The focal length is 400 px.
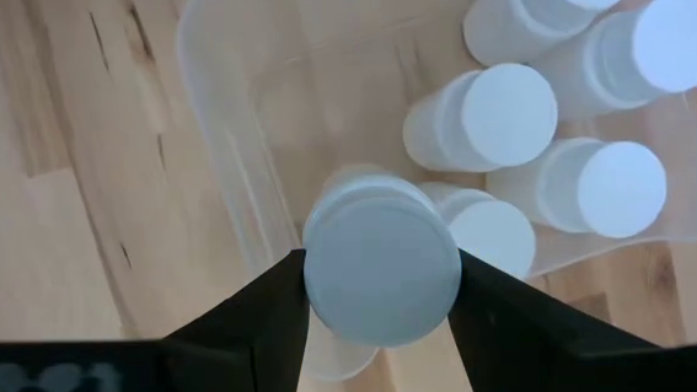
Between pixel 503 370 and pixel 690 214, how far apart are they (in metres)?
0.230

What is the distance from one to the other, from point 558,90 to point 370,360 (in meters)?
0.166

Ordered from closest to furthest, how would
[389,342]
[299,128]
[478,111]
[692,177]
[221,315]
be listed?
[221,315]
[389,342]
[478,111]
[299,128]
[692,177]

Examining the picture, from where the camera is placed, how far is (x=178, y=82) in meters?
0.200

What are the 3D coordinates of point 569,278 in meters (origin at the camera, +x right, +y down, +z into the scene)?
(0.125, 0.047, 0.225)

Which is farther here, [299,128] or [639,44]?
[299,128]

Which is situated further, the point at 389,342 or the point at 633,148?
the point at 633,148

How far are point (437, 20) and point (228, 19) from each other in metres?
0.107

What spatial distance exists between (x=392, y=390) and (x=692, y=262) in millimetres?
189

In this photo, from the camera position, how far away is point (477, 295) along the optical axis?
0.268 feet

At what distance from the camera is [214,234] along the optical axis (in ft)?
0.678

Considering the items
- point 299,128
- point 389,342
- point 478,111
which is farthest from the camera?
point 299,128

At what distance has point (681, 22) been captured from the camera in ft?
0.465

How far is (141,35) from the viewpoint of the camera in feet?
0.646

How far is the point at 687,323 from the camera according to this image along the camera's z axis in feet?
0.765

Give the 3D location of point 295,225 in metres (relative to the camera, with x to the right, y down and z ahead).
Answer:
(-0.028, 0.016, 0.210)

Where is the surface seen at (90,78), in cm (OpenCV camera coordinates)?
(-12.9, -5.9, 19.6)

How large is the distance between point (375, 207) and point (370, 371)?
0.163m

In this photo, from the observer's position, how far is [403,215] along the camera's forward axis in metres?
0.087

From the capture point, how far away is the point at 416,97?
0.691ft

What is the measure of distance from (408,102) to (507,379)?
16.2cm

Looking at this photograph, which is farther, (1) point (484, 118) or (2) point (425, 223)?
(1) point (484, 118)

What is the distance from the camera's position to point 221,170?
20.5 cm
